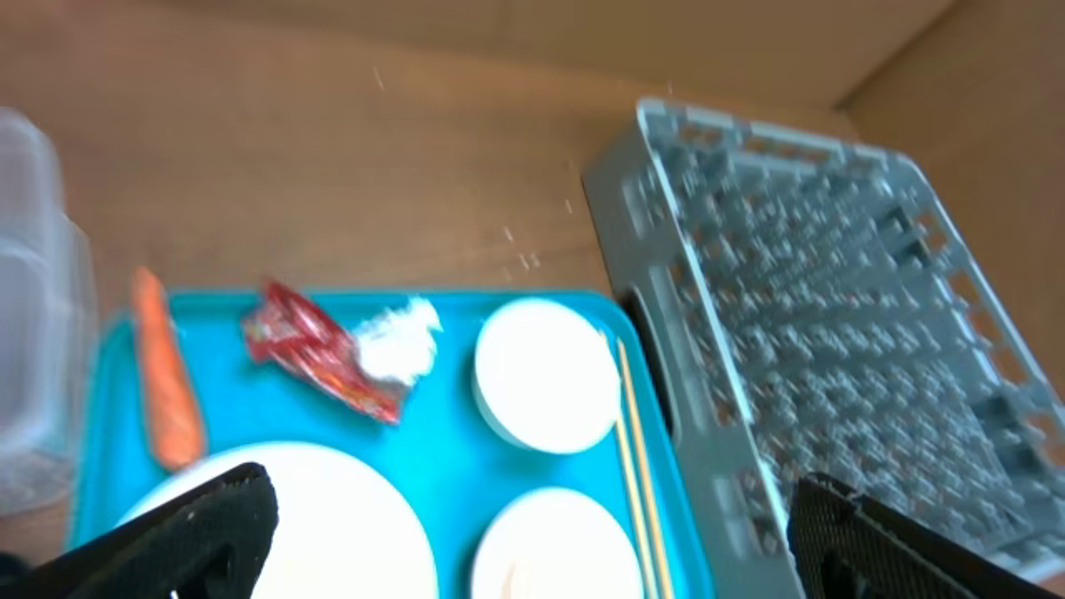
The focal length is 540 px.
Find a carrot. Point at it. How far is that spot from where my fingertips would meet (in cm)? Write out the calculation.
Where the fingertips would meet: pixel (529, 493), depth ≈ 9.5 cm
Carrot: pixel (175, 423), depth ≈ 31.7 cm
Forward = object depth - fingertip depth = 31.7 - 9.5 = 22.2 cm
Right of the fingertips ≈ -21.2 cm
Down from the fingertips ≈ 3.8 cm
Straight-line distance = sqrt(forward^2 + right^2 + down^2) = sqrt(22.2^2 + (-21.2)^2 + 3.8^2) = 30.9 cm
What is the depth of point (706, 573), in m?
0.43
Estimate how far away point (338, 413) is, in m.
0.38
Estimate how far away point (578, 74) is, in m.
0.69
